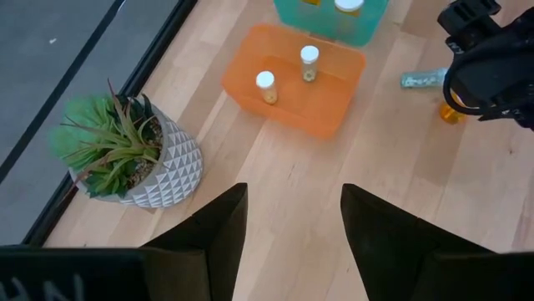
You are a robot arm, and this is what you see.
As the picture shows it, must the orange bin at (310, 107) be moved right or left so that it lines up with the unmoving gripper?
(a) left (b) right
(a)
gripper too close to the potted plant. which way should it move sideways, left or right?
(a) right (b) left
(a)
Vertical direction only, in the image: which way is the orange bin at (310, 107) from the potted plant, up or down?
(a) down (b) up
(b)
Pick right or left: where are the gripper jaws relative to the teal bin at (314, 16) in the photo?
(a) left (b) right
(a)
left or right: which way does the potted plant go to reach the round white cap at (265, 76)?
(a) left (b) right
(b)
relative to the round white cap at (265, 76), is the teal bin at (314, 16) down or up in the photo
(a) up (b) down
(a)
